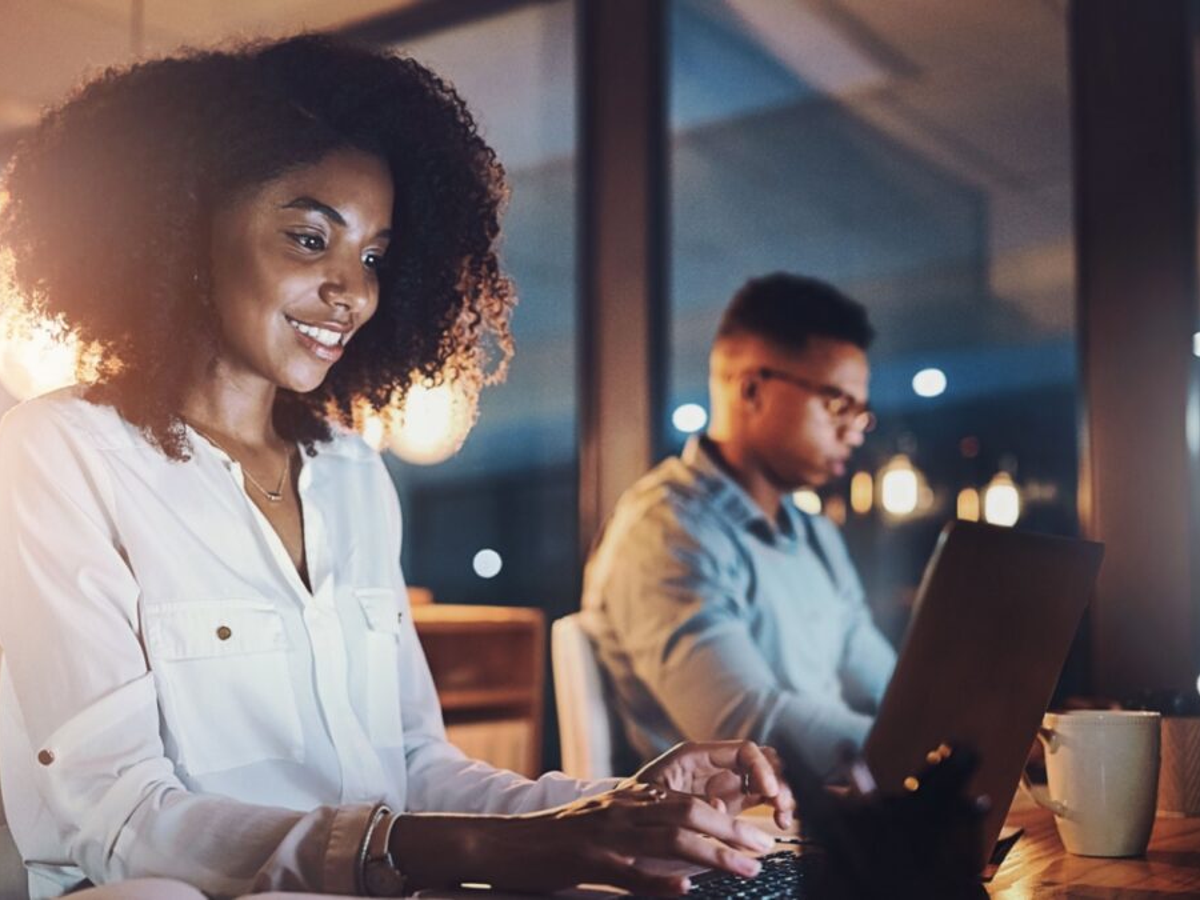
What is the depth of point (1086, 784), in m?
1.29
